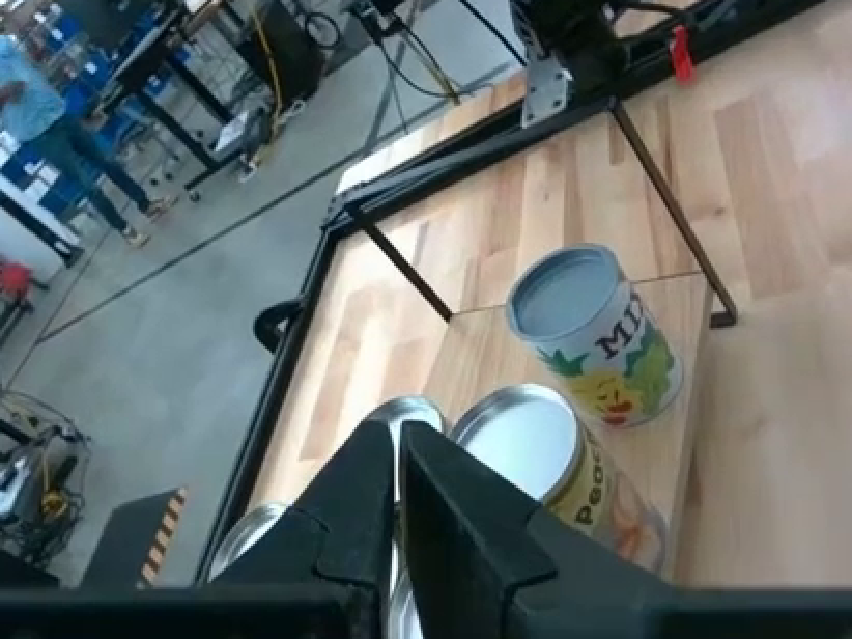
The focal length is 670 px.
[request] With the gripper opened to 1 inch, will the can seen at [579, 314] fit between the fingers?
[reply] nope
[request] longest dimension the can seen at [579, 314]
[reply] My estimate is 4.1 inches.
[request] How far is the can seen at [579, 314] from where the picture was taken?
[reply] It's about 13.8 inches away.
